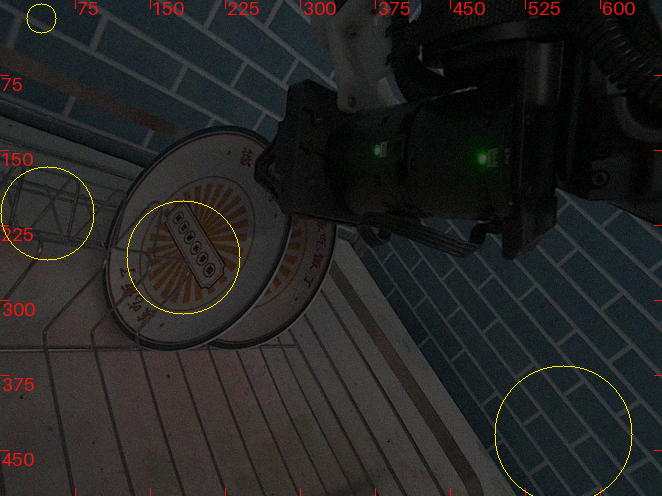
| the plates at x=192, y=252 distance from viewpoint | 13.6 inches |
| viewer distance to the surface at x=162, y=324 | 12.7 inches |
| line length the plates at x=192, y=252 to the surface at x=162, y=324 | 2.3 inches |
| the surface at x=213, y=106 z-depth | 23.0 inches |
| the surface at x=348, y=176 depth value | 8.4 inches |
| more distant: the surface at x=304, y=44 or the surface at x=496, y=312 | The surface at x=496, y=312 |
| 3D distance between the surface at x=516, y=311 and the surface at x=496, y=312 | 1.4 inches |
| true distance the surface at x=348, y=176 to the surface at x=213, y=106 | 17.0 inches |
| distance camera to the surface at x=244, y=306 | 11.8 inches |
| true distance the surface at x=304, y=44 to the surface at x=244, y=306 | 16.2 inches |
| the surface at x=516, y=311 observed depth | 27.7 inches |
